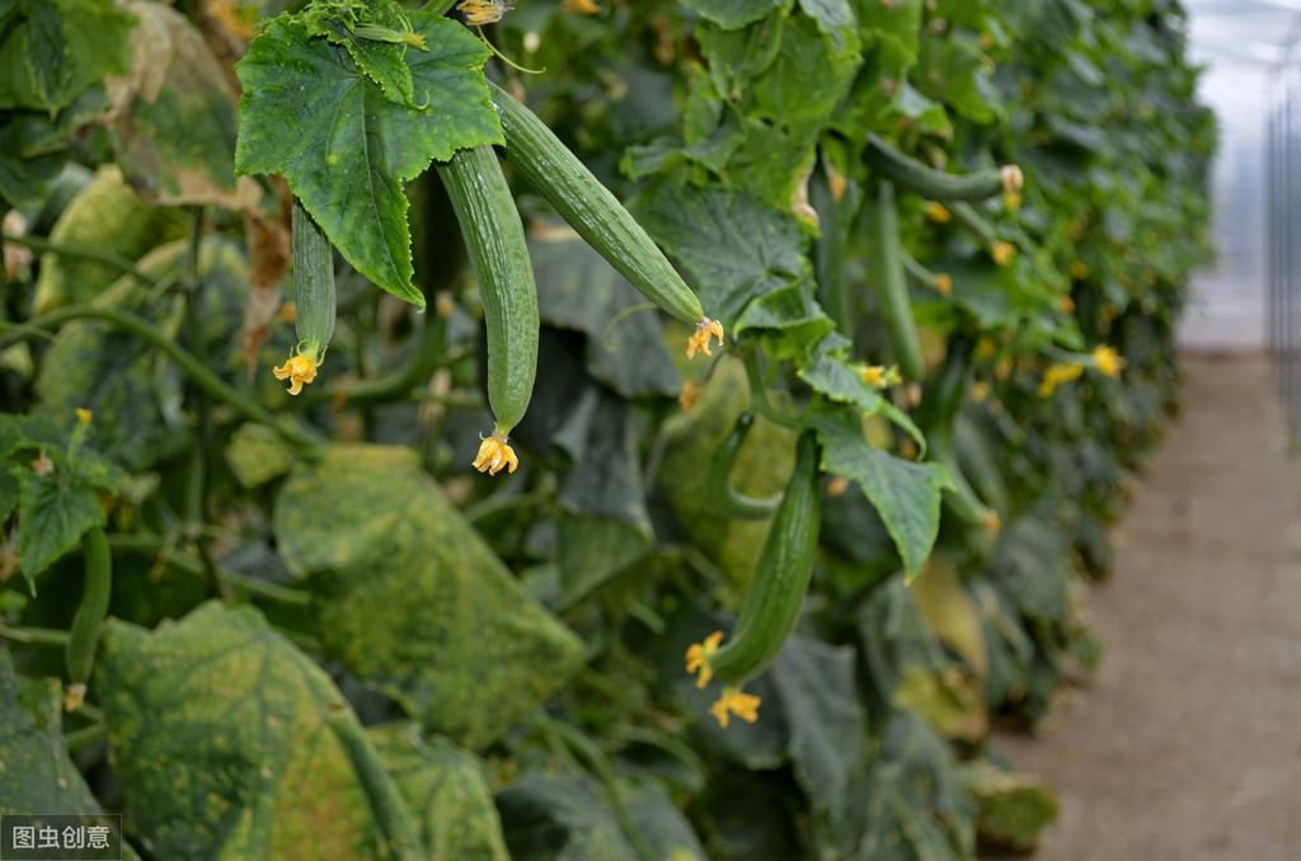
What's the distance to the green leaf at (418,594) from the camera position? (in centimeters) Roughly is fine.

143 centimeters

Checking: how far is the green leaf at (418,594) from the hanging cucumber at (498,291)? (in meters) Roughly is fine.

0.52 meters

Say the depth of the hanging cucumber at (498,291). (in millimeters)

950 millimeters

